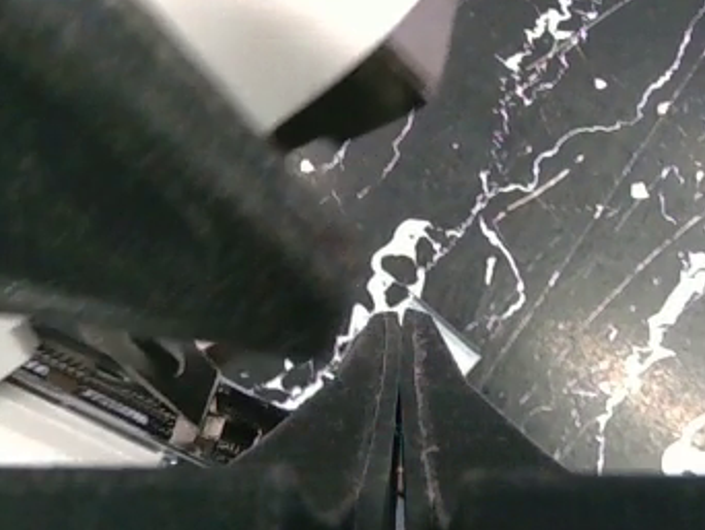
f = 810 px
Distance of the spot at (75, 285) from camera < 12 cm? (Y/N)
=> Y
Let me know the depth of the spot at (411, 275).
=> ~0.319 m
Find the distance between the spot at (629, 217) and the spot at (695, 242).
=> ~0.026 m
